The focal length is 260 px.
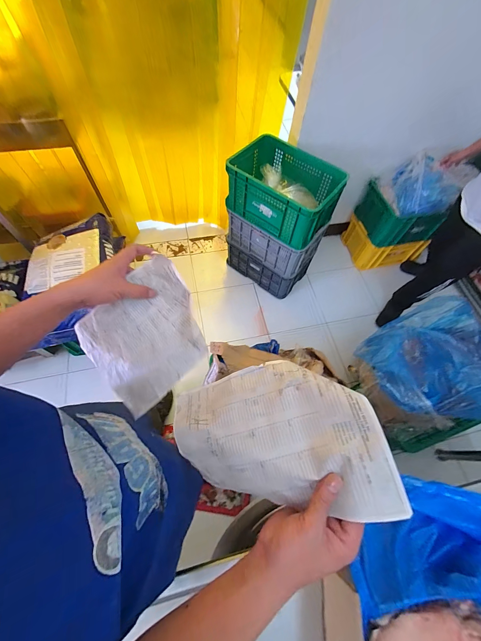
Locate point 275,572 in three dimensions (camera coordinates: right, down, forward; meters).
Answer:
(0.037, 0.271, 0.297)

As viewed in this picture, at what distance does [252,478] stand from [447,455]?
139.3cm

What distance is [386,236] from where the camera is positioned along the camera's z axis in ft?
5.01

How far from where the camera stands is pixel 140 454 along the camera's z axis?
408mm

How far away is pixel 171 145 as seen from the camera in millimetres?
1561

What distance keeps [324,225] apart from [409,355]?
2.413 ft

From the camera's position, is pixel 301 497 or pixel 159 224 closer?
pixel 301 497

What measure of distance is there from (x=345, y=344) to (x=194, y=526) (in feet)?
3.98

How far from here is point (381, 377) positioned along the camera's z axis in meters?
1.14

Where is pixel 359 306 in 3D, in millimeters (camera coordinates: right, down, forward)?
(766, -98, 1707)

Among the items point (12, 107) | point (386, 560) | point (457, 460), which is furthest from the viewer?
point (457, 460)

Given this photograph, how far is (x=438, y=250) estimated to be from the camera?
164.1cm

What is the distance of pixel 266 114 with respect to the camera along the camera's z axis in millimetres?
1346

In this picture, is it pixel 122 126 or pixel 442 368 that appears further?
pixel 122 126

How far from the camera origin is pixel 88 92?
1.19 m

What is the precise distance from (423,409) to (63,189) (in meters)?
2.06

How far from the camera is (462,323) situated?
1197 mm

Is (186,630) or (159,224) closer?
(186,630)

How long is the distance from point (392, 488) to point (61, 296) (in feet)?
1.67

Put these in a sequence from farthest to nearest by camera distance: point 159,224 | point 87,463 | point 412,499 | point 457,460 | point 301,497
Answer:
point 159,224 → point 457,460 → point 412,499 → point 301,497 → point 87,463

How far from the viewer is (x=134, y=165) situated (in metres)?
1.60

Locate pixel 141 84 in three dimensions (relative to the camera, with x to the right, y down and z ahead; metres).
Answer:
(-0.472, -1.126, 1.212)

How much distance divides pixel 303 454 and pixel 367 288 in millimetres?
1632
